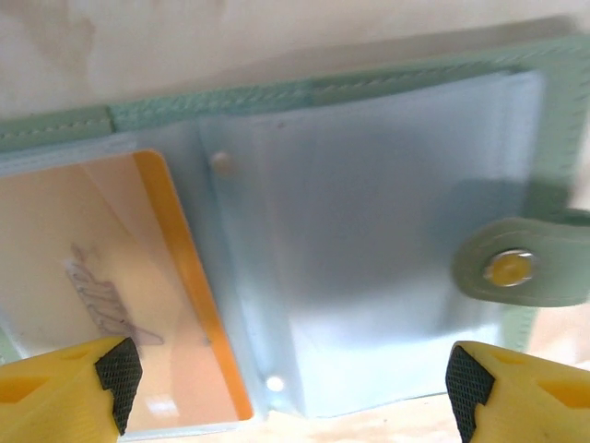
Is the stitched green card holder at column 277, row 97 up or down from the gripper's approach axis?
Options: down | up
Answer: up
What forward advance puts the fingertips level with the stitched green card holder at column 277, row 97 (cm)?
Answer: 1.3 cm
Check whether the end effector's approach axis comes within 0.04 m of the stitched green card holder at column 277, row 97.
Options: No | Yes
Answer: No
